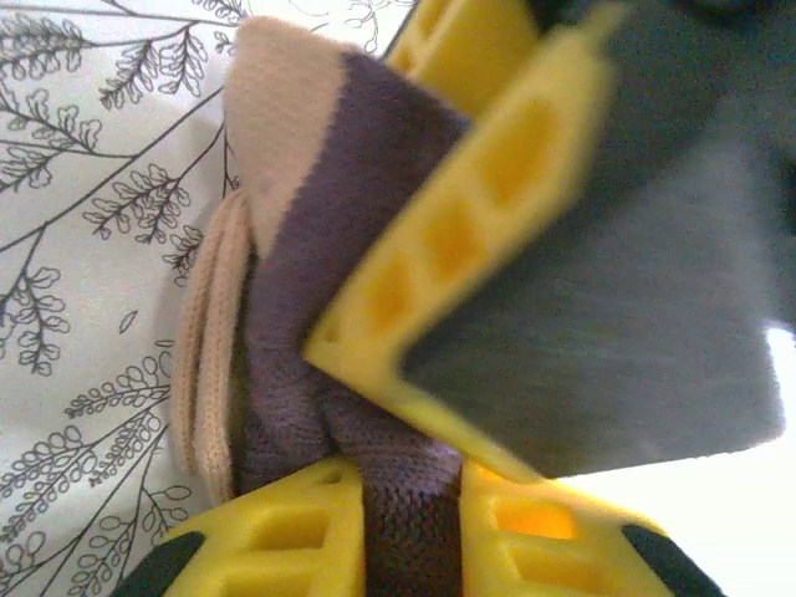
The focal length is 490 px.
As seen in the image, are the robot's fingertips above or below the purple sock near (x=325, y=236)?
The robot's fingertips appear below the purple sock near (x=325, y=236) in the image.
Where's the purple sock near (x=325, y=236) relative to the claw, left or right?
Left, that's it.
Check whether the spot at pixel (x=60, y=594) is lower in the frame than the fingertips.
Yes.
